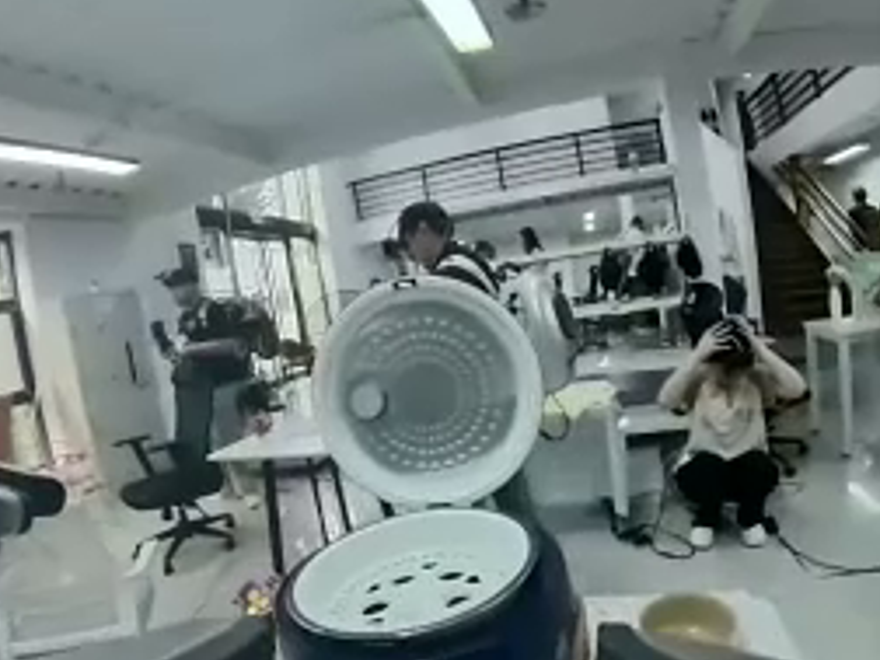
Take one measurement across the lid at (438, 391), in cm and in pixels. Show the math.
Actual size ≈ 26.3 cm
Edge pixels: (316, 391), (539, 391)
Size in the image = 539 - 316 = 223 px
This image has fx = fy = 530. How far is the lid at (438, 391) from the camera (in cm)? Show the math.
Depth = focal length * actual size / size in the image = 530 * 26.3 / 223 = 62.5 cm
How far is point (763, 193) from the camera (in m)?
4.336
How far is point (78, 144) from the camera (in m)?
3.145
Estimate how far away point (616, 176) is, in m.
3.585
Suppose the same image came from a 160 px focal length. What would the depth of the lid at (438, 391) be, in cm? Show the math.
Depth = focal length * actual size / size in the image = 160 * 26.3 / 223 = 18.9 cm
